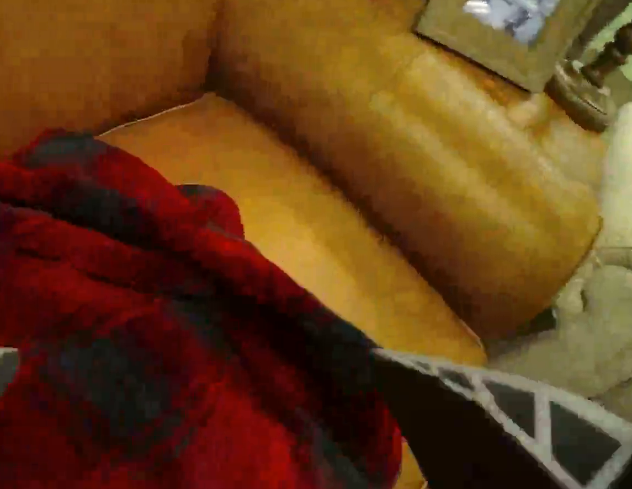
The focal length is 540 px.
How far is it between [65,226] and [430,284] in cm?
58.6

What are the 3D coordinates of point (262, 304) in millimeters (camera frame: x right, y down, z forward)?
(-25, 31, 278)

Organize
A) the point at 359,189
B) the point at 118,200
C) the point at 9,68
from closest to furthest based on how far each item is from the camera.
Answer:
the point at 118,200
the point at 9,68
the point at 359,189

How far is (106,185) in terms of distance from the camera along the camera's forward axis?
0.286m

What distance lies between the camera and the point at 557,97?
1.135 meters

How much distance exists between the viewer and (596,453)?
80mm

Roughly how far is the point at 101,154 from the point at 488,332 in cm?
60.8

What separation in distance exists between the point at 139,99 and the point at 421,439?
631mm

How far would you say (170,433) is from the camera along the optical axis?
8.49 inches

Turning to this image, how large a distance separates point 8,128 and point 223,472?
0.435m

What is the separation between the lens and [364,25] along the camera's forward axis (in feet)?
2.448

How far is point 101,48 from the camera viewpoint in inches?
21.36

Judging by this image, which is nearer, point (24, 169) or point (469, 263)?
point (24, 169)

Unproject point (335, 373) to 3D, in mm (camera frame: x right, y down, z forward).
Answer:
(12, 65, 279)

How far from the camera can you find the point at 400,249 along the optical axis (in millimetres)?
767

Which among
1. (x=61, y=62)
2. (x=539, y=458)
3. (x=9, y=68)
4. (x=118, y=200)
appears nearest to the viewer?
(x=539, y=458)

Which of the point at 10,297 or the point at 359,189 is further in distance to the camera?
the point at 359,189

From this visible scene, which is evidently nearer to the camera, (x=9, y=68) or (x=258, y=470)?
(x=258, y=470)

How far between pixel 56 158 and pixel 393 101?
1.647 ft

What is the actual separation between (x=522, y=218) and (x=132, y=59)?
518mm

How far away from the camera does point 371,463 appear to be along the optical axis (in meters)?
0.302

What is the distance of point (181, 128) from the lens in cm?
66.6

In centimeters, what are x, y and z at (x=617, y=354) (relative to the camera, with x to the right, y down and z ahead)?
(51.7, 18.9, 96.1)
